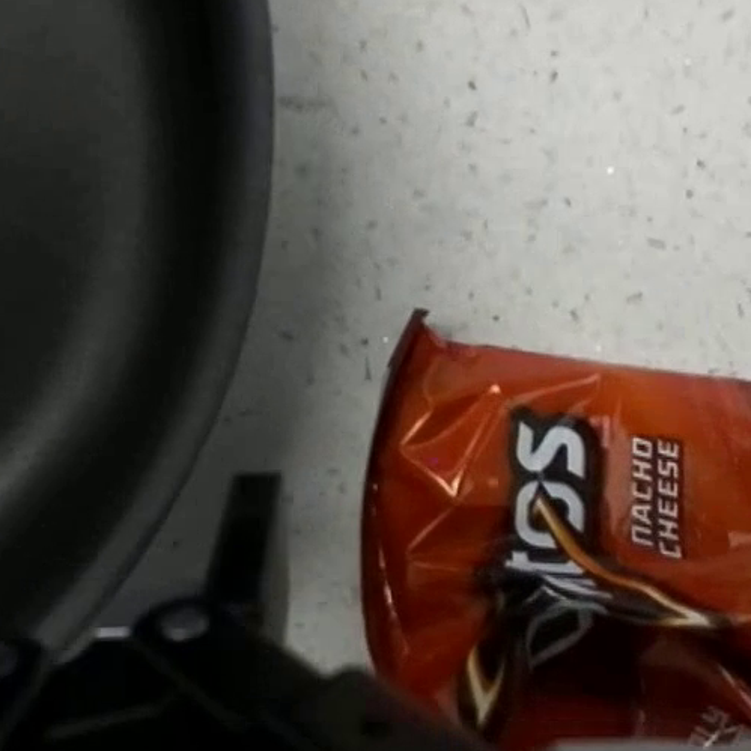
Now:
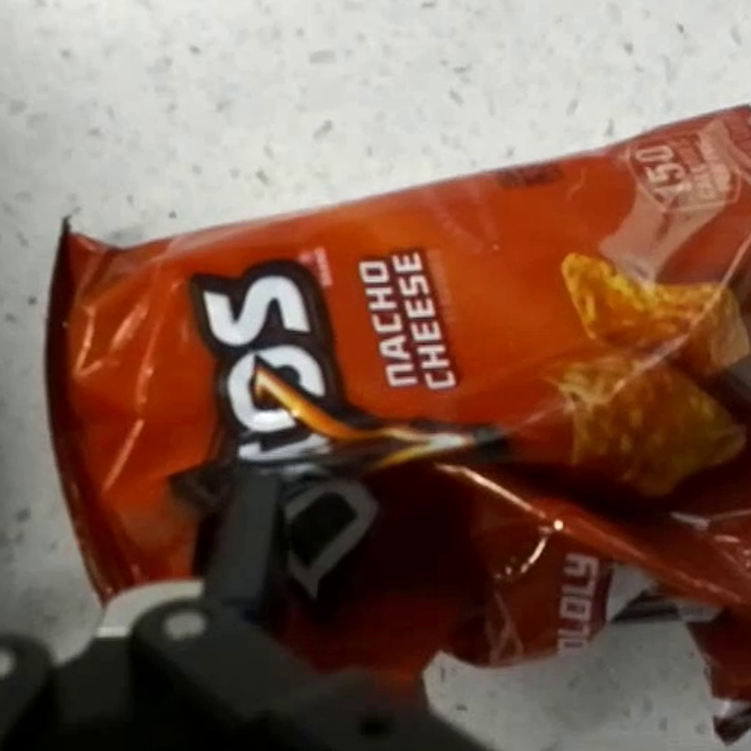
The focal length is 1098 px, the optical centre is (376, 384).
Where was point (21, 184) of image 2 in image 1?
[394, 252]
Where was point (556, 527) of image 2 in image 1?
[711, 683]
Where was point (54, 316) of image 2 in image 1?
[393, 385]
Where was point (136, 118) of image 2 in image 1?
[501, 236]
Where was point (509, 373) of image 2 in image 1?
[723, 563]
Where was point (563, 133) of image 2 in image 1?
out of view
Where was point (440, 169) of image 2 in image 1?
[703, 359]
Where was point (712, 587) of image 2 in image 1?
out of view
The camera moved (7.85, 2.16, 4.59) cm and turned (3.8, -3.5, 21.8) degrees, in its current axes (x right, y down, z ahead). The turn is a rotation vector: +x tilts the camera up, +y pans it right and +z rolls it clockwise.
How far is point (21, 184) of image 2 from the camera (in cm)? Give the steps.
In image 1: (394, 252)
Lens distortion: small
Corrected for the turn = (394, 252) rotated by (-3.8, 3.5, -21.8) degrees = (423, 314)
Shift in x = 423 - 21 = 402 px
Pixels from centre = 423 - 376 = 47 px
Depth = (focal length * move right - pixels from centre * move ahead) / shift = (1098 * 7.85 - 47 * 4.59) / 402 = (8619.3 - 215.73) / 402 = 8403.57 / 402 = 20.9 cm
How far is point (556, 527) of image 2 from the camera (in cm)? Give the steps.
In image 1: (711, 683)
Lens distortion: small
Corrected for the turn = (711, 683) rotated by (-3.8, 3.5, -21.8) degrees = (896, 603)
Shift in x = 896 - 556 = 340 px
Pixels from centre = 896 - 376 = 520 px
Depth = (focal length * move right - pixels from centre * move ahead) / shift = (1098 * 7.85 - 520 * 4.59) / 340 = (8619.3 - 2386.8) / 340 = 6232.5 / 340 = 18.3 cm
